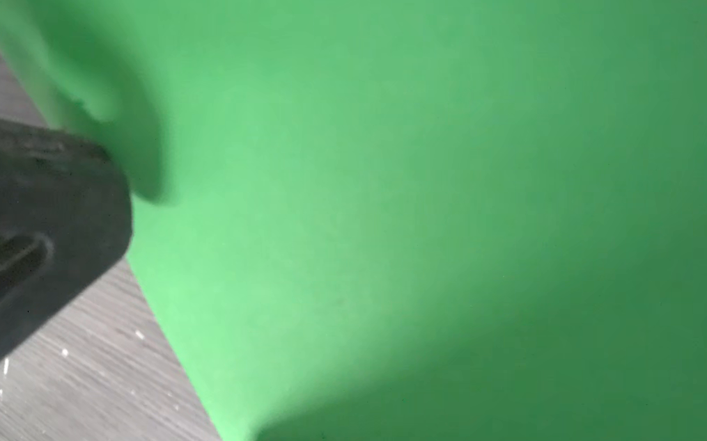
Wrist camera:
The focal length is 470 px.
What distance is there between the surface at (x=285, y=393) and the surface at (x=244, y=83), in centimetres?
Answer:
~5.2cm.
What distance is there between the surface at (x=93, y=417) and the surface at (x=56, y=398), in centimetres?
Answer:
~1.7cm.
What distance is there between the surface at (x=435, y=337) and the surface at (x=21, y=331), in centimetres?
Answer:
~6.3cm.
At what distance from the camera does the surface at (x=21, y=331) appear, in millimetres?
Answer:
~66mm.
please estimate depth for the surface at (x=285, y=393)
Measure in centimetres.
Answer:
~8.4cm.
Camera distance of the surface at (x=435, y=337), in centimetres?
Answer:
~6.8cm.
